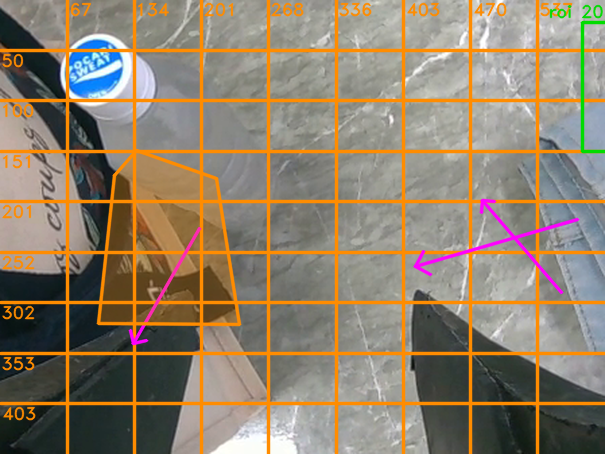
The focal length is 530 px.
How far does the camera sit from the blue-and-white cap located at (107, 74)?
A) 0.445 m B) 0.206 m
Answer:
B
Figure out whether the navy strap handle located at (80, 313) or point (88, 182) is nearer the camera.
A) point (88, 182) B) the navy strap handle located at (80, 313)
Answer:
B
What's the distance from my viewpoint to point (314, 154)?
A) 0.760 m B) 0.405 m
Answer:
B
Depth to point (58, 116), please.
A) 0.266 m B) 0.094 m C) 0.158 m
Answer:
A
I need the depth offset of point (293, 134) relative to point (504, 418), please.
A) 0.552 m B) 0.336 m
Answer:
B
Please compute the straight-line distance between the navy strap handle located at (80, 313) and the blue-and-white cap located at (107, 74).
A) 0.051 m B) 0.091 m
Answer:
B
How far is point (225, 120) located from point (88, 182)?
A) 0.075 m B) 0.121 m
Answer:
A
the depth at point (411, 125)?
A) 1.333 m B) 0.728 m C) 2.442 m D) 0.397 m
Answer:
D
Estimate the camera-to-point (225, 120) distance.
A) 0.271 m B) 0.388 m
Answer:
A
